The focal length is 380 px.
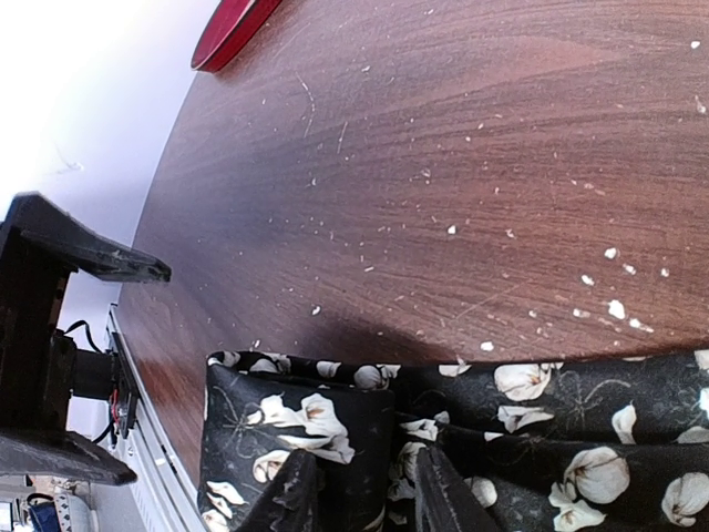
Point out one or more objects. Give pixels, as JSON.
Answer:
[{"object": "tie", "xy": [322, 426]}]

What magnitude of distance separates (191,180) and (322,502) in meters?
0.357

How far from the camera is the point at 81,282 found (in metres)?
0.534

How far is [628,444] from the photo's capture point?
0.067 meters

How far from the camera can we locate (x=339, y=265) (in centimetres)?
16.3

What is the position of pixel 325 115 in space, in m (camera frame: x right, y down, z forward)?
(-0.020, -0.085, 0.204)

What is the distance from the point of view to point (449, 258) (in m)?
0.125

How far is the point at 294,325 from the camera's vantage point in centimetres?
17.6

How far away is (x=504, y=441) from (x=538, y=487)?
0.016 m

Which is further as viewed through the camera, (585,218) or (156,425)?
(156,425)

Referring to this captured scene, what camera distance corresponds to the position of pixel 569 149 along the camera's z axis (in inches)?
3.99

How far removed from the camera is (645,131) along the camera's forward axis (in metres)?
0.084

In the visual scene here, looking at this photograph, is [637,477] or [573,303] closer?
[637,477]

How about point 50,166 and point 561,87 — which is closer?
point 561,87

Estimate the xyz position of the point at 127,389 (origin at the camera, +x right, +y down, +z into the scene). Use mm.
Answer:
(-259, 140, 351)

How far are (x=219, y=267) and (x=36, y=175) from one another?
1.631ft

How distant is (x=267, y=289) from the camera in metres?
0.200

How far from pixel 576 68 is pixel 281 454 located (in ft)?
0.507
